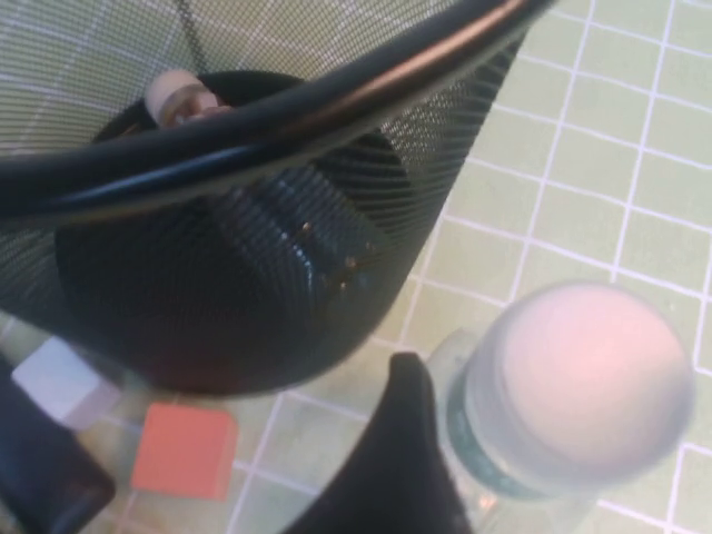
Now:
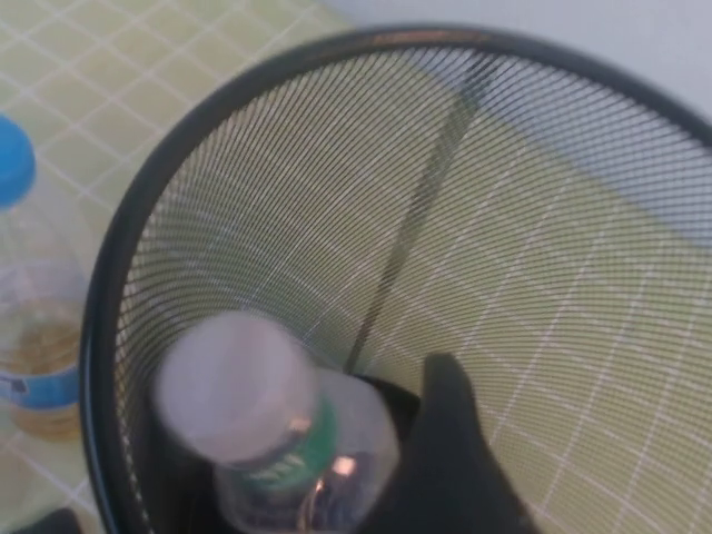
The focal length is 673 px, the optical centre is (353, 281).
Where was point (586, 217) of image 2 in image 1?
out of view
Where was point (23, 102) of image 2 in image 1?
out of view
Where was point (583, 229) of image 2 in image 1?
out of view
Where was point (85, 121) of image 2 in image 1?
out of view
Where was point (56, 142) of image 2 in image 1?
out of view
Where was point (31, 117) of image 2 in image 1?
out of view
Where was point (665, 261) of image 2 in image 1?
out of view
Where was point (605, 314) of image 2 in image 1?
out of view
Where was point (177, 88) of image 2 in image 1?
out of view
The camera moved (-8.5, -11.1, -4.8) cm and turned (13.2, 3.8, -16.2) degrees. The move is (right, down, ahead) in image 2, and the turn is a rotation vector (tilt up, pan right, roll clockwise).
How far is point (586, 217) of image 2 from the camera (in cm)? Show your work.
In image 1: out of view, so can't triangulate
Depth ≈ 60.4 cm
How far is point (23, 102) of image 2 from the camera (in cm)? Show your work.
In image 1: out of view, so can't triangulate
Depth ≈ 59.7 cm
